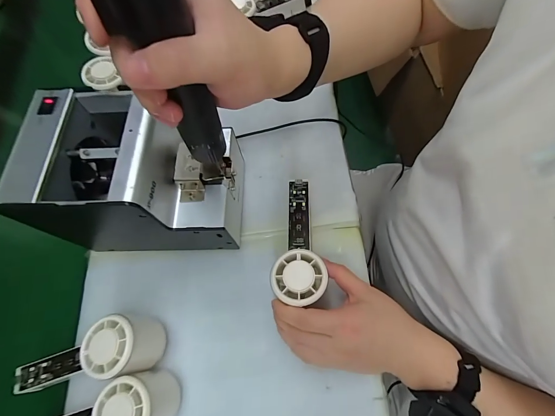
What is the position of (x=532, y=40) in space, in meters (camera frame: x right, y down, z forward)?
(0.167, -0.109, 0.187)

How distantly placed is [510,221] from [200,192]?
0.274 m

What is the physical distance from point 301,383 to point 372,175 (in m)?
0.394

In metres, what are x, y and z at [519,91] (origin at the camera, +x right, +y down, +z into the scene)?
(0.168, -0.080, 0.197)

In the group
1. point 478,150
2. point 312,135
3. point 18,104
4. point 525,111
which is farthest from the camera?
point 18,104

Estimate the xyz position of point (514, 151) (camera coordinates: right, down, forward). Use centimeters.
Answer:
(17.2, -4.1, 20.5)

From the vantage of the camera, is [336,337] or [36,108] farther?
[36,108]

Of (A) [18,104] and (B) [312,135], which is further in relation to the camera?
(A) [18,104]

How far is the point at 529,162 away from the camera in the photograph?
0.646 feet

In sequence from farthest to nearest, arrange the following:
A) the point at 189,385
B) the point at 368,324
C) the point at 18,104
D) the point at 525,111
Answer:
1. the point at 18,104
2. the point at 189,385
3. the point at 368,324
4. the point at 525,111

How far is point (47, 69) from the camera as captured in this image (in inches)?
41.79

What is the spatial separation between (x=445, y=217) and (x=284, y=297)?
0.172m

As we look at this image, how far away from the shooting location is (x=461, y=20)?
278 mm

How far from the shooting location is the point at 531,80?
0.188 metres

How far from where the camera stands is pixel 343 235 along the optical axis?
35.9 centimetres

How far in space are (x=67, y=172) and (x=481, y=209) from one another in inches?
14.50

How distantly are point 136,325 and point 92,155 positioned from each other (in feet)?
0.598

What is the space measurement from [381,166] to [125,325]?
49.7cm

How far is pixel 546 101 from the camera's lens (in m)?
0.181

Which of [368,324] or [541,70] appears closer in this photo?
[541,70]

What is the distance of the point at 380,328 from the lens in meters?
0.258

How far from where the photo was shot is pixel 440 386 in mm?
260

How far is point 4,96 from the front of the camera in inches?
43.08
